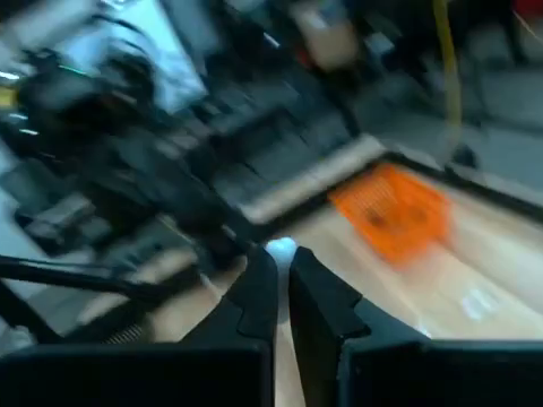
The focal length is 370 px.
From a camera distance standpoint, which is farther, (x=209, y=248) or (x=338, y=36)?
(x=338, y=36)

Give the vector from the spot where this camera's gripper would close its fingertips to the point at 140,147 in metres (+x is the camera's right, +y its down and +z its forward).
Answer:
(-0.115, -0.066, 0.194)

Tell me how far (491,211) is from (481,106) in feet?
7.949

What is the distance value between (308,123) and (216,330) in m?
3.770

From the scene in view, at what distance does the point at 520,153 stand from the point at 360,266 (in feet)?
6.364

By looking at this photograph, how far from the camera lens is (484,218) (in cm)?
49.9

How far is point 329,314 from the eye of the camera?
6.8cm

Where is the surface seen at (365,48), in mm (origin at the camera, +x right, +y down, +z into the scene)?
(566, -938, 2229)

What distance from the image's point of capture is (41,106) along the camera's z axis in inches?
12.37

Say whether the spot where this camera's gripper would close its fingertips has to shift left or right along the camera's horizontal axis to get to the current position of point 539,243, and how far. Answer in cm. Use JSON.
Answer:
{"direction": "right", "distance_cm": 29.9}

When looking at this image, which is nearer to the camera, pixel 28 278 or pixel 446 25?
pixel 28 278

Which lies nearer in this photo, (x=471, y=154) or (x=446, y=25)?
(x=471, y=154)

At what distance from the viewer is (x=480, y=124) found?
244.2 centimetres

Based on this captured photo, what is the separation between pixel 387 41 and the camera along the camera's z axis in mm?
2203

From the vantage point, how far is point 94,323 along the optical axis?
681mm

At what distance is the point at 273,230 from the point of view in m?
0.700

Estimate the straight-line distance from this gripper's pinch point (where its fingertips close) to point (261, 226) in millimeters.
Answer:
617

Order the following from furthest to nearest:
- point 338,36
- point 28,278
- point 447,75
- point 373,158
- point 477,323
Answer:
1. point 447,75
2. point 338,36
3. point 373,158
4. point 28,278
5. point 477,323

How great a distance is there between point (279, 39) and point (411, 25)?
3.796 ft

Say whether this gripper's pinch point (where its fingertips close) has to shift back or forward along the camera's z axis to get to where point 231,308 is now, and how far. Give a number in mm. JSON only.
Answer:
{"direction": "back", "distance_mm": 41}

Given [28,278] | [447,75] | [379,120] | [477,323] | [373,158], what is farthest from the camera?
[379,120]

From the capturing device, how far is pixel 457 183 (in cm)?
56.8

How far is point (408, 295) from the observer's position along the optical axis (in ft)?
1.472

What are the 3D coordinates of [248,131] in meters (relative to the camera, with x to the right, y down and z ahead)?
(-0.068, -0.207, 1.053)

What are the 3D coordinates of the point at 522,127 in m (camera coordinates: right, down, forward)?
(1.469, -0.449, 2.210)

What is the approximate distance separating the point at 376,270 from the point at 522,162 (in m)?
1.860

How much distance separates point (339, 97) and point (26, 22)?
2587 millimetres
